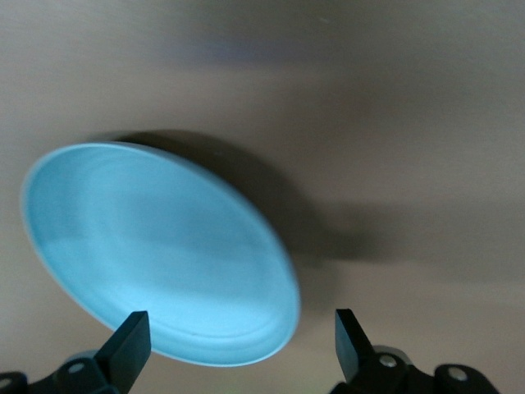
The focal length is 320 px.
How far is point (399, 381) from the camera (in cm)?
9.4
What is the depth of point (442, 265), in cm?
17.8
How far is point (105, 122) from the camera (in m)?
0.185
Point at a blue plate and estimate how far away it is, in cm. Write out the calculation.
Position in the image: (156, 246)
Endpoints: (25, 181), (298, 322)
Apparent span = sqrt((298 - 25)^2 + (322 - 181)^2) = 307 px
True span ≈ 19.7 cm
Distance from the camera = focal length * true span / apparent span = 320 * 19.7 / 307 = 20.5 cm
